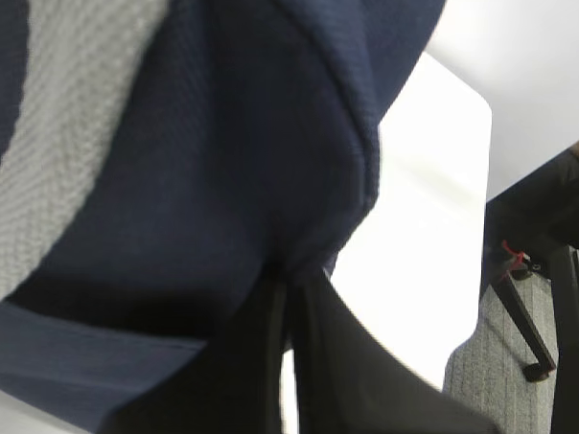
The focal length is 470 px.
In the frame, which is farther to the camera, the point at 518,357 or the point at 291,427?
the point at 518,357

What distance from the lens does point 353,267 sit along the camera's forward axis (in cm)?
33.5

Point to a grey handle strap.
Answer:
(67, 131)

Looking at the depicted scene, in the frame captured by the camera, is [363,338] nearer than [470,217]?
Yes

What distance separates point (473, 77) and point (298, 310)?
2.081 feet

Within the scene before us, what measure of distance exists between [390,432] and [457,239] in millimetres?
387

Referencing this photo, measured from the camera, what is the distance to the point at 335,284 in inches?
12.52

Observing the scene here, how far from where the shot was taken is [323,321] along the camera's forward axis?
9.1 cm

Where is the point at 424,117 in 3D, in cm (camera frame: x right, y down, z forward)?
(14.7, -10.9, 51.4)

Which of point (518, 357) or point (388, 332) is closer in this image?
point (388, 332)

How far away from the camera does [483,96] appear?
667 millimetres

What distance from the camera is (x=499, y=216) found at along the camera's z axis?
3.498ft

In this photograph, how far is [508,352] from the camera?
1.660m

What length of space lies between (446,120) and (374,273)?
273 mm

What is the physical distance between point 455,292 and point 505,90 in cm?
40.1

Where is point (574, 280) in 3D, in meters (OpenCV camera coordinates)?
(0.268, 0.059, 0.452)

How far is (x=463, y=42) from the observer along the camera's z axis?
1.983 feet

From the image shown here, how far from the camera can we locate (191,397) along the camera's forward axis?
0.064 m
